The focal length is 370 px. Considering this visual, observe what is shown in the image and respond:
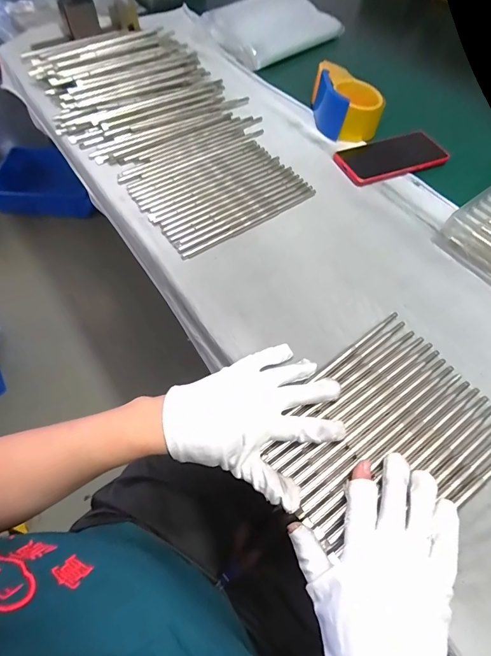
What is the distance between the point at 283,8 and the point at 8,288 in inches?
50.60

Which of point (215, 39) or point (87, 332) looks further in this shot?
point (87, 332)

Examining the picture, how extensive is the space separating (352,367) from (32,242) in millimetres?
1466

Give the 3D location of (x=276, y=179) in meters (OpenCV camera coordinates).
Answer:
(0.044, -0.212, 0.526)

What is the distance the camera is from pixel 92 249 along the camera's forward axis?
1490 millimetres

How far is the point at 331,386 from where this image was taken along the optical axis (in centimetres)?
34.2

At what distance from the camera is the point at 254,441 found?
1.022ft

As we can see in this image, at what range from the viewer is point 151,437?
0.30 metres

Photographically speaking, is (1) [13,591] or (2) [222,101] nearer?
(1) [13,591]

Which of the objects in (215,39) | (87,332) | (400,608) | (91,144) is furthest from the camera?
(87,332)

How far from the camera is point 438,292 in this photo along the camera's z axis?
0.42 metres

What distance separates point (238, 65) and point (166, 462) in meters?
0.69

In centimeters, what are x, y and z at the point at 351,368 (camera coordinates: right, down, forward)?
(10.7, 4.1, 37.0)

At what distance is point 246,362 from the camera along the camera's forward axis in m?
0.36

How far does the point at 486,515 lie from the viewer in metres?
0.30

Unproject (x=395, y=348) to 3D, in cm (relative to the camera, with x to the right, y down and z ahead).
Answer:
(15.8, 2.1, 38.5)

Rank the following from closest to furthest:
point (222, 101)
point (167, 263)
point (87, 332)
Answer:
point (167, 263) < point (222, 101) < point (87, 332)

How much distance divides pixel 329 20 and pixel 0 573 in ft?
3.19

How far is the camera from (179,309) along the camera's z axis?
437 millimetres

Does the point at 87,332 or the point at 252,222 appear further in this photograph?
the point at 87,332

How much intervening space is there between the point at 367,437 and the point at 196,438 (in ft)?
0.51

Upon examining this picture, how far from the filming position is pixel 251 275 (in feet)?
1.43

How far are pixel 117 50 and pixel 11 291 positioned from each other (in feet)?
3.55
